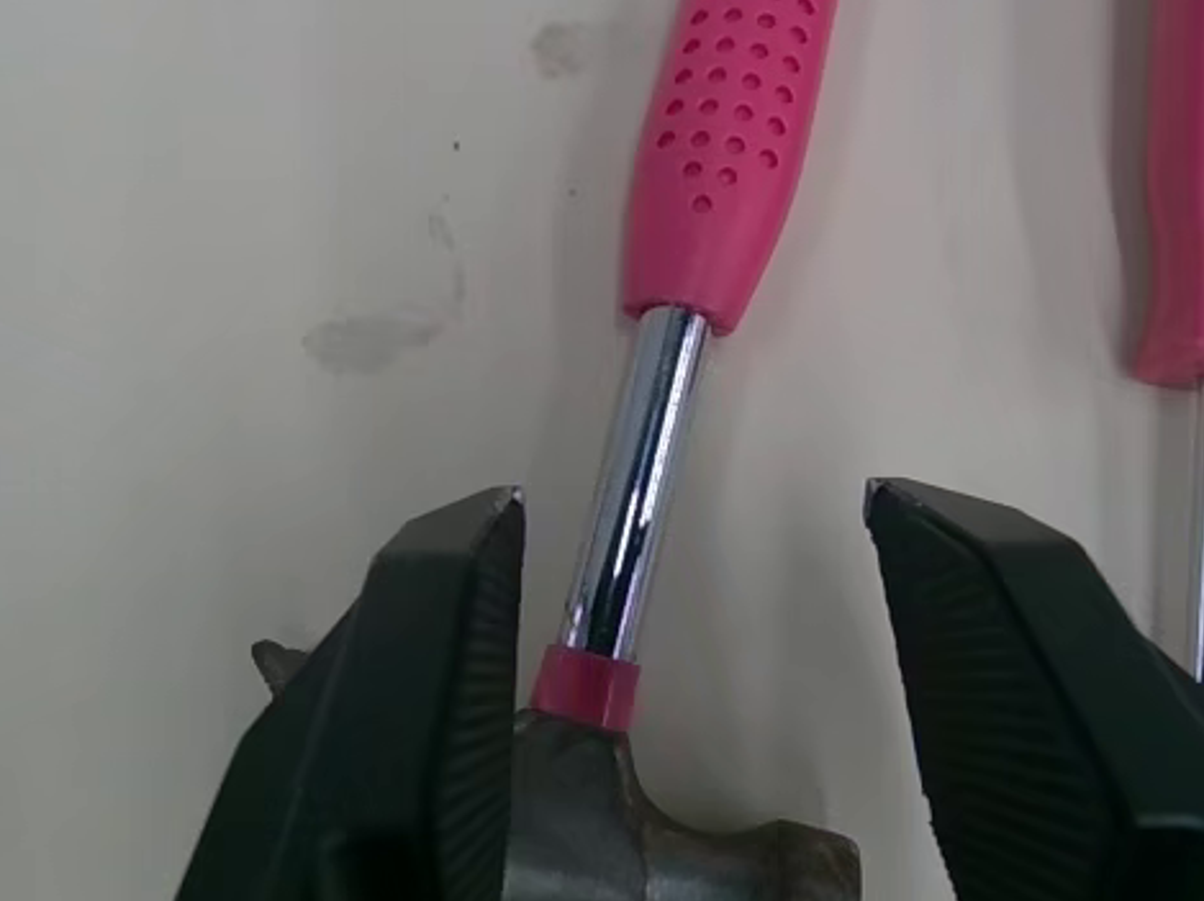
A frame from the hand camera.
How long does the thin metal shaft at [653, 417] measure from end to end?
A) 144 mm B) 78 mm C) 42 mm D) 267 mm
C)
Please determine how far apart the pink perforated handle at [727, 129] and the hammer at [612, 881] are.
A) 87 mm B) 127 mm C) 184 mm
A)
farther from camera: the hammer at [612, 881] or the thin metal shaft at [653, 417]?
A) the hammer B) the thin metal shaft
B)
